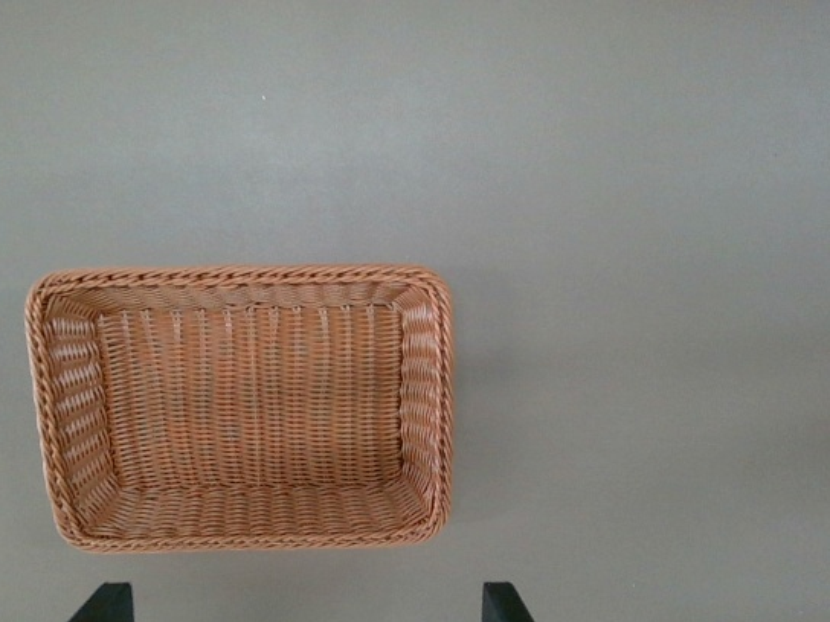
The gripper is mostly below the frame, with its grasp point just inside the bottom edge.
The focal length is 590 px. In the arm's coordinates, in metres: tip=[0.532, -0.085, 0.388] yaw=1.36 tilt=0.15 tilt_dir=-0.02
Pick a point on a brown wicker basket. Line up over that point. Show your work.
Brown wicker basket: pixel (235, 273)
Going straight down, the gripper lands at: (322, 344)
Error right in the picture ≈ -0.068 m
Error up in the picture ≈ 0.068 m
Picture right, in the arm's axes = (cos(yaw), sin(yaw)) = (cos(1.36), sin(1.36)) = (0.209, 0.978)
Picture up, in the arm's axes = (-sin(yaw), cos(yaw)) = (-0.978, 0.209)
Move = error right × picture right + error up × picture up = -0.068 × (0.209, 0.978) + 0.068 × (-0.978, 0.209) = (-0.081, -0.052) m
Goal = tip + move = (0.532, -0.085) + (-0.081, -0.052) = (0.451, -0.137) m
Distance to move = √((-0.081)² + (-0.052)²) = 0.096 m
Already lined up (within 0.02 m)? 0.096 ≥ 0.02, so no
